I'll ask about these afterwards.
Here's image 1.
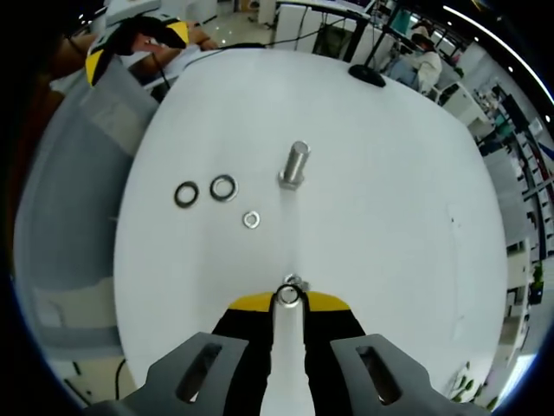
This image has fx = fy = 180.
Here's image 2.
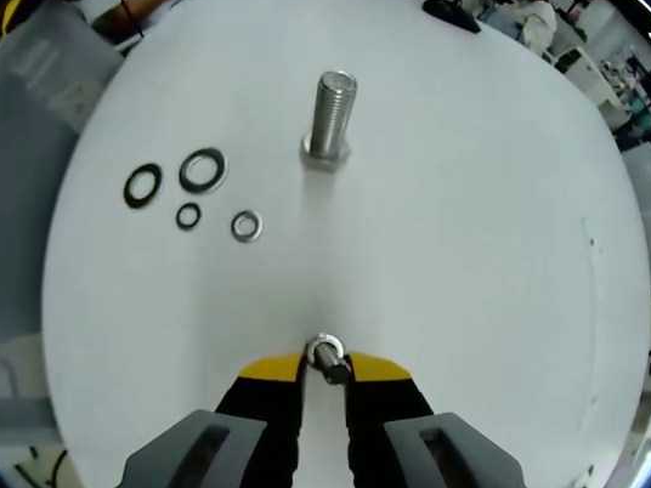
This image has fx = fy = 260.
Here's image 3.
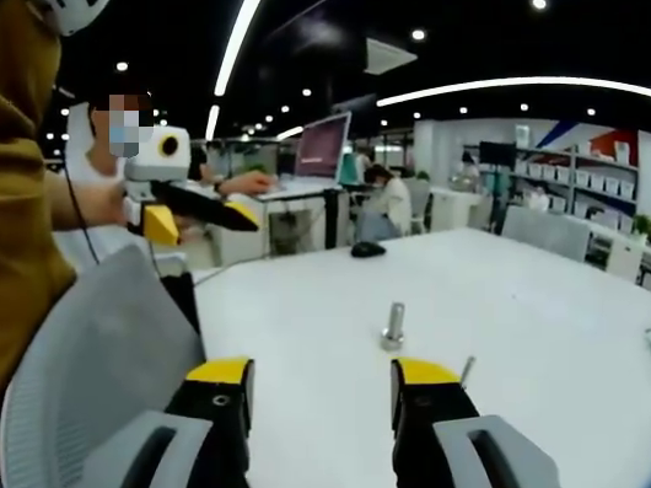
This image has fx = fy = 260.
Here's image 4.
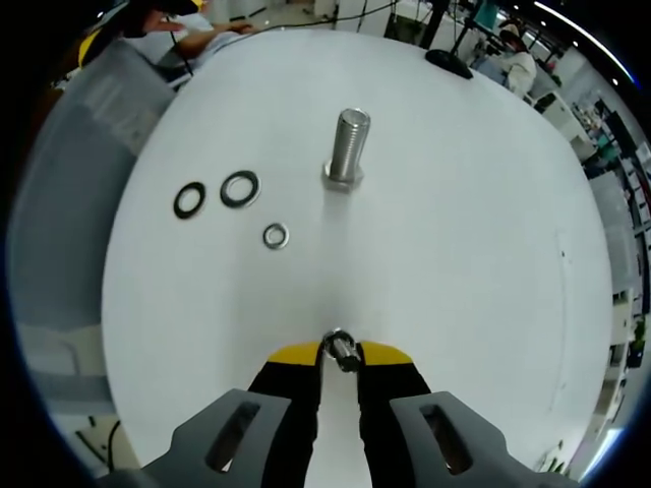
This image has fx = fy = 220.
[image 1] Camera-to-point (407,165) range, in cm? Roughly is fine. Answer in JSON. {"result_cm": 27}
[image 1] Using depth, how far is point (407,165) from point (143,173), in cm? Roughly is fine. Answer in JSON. {"result_cm": 44}
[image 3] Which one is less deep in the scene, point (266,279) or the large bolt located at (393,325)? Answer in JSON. {"result": "large bolt located at (393,325)"}
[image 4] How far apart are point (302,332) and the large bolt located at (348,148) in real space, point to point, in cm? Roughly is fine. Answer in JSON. {"result_cm": 12}
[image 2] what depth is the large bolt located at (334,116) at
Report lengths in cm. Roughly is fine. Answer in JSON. {"result_cm": 12}
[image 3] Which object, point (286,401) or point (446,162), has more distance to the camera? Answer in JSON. {"result": "point (446,162)"}
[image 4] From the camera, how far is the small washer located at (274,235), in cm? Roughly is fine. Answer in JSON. {"result_cm": 15}
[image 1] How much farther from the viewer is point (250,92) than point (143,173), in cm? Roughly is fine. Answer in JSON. {"result_cm": 7}
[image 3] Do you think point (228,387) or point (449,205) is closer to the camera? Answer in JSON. {"result": "point (228,387)"}
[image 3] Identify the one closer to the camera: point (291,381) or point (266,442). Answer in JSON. {"result": "point (266,442)"}
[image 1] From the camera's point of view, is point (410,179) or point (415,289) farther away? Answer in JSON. {"result": "point (410,179)"}
